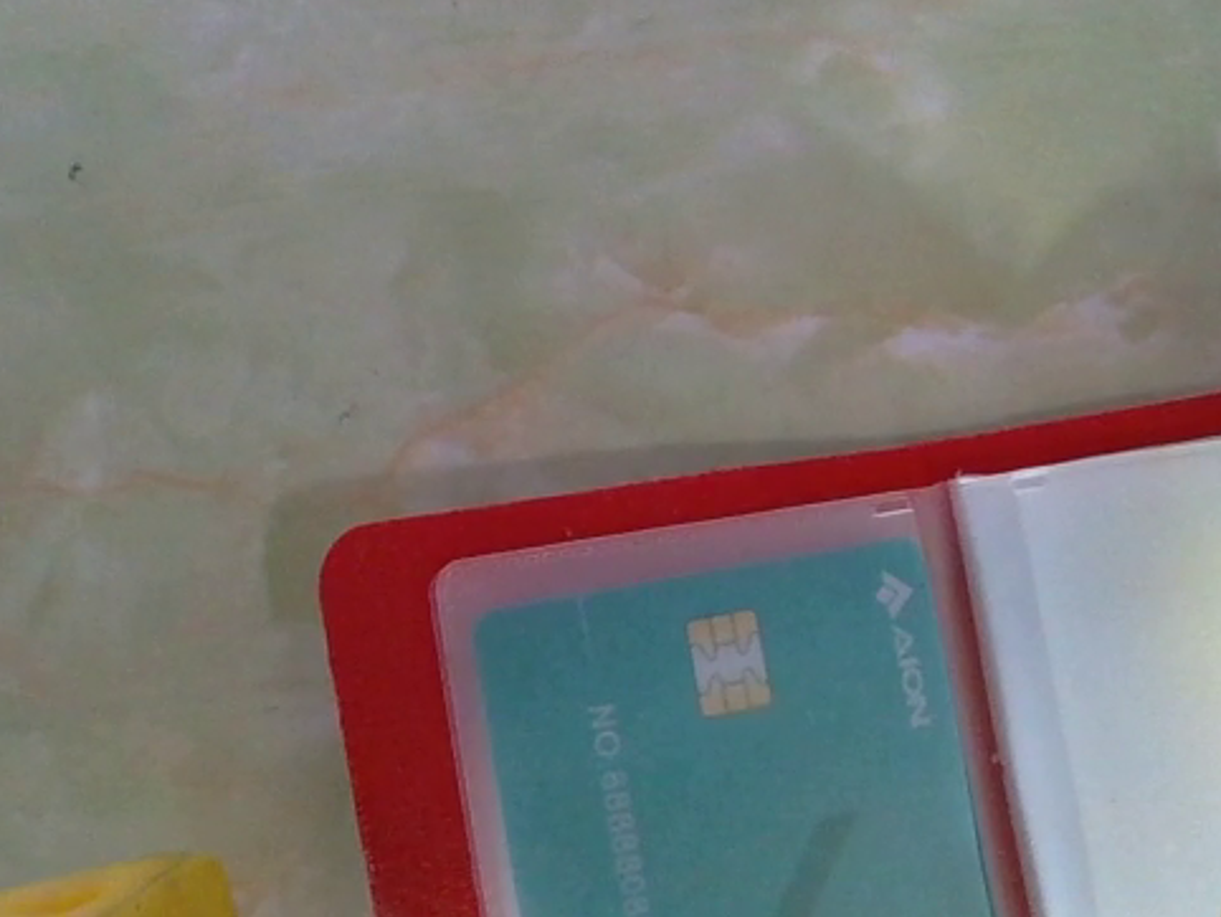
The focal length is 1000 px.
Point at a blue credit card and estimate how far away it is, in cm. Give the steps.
Location: (728, 758)
Edge pixels: (523, 916), (977, 837)
Apparent size = √((977 − 523)² + (916 − 837)²) = 461 px
Actual size ≈ 5.3 cm
Depth = focal length × actual size / apparent size = 1000 × 5.3 / 461 = 11.5 cm
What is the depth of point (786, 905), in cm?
11.2
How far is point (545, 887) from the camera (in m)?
0.107
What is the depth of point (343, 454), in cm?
12.0
